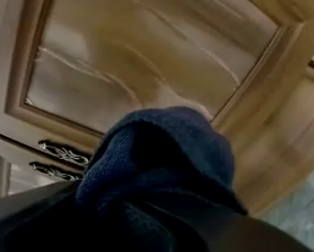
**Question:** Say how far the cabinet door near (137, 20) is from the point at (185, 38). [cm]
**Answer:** Approx. 4.0 cm

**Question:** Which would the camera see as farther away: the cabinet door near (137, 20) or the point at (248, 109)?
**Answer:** The point at (248, 109)

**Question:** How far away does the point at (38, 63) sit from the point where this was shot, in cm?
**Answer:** Approx. 12.3 cm

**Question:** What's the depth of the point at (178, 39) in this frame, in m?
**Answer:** Approx. 0.136 m

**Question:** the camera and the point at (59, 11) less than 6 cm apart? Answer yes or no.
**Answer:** No

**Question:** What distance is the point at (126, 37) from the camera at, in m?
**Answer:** Approx. 0.127 m

